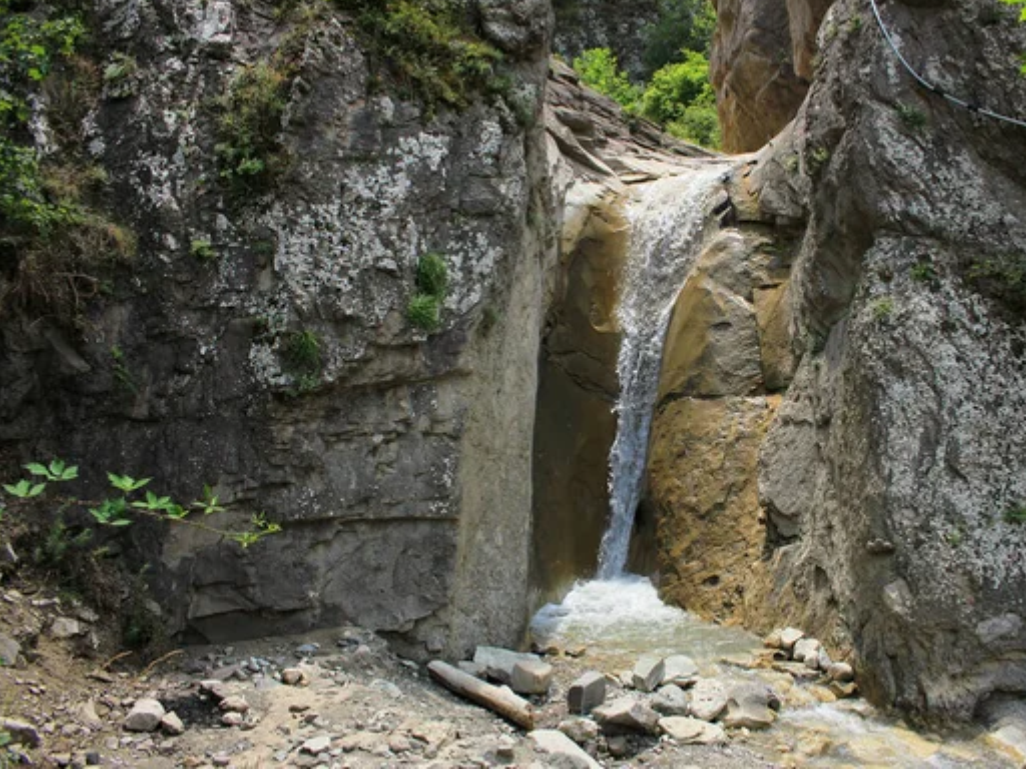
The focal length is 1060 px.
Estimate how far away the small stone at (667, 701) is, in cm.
836.7
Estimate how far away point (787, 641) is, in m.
10.148
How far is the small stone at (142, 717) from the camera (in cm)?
671.1
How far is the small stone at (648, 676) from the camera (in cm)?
882.0
